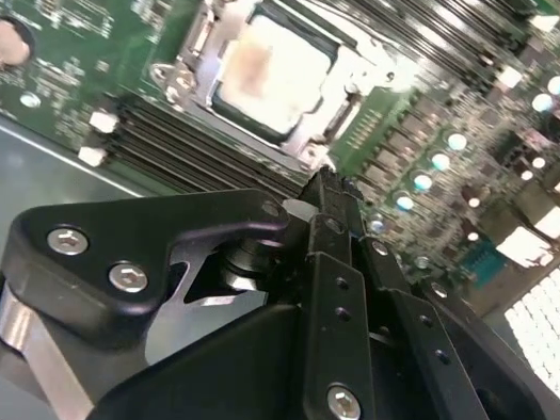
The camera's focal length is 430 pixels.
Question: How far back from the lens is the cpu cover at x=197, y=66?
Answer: 19.6 centimetres.

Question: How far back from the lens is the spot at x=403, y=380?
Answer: 7.9 centimetres.

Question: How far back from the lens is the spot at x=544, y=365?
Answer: 18.2 centimetres.

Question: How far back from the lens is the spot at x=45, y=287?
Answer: 6.7 centimetres.

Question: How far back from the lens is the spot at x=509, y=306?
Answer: 21.6 centimetres.

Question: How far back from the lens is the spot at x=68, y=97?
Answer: 21.6 centimetres.

